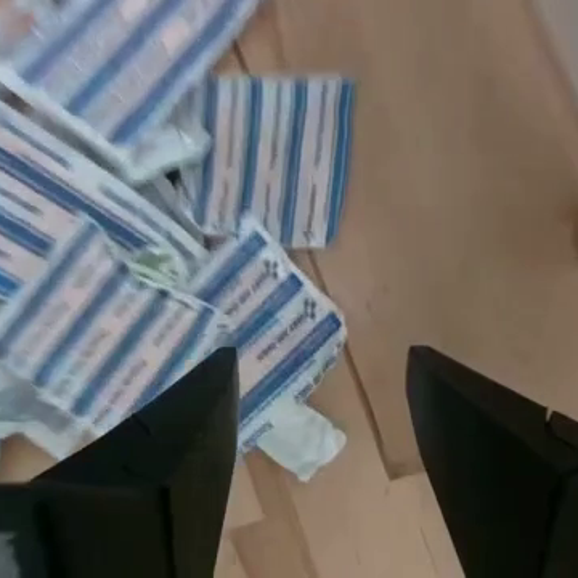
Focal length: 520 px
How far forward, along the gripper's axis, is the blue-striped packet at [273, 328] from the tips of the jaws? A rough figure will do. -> Something like 0.06 metres.
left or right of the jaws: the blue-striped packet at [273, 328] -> Going by the photo, left.
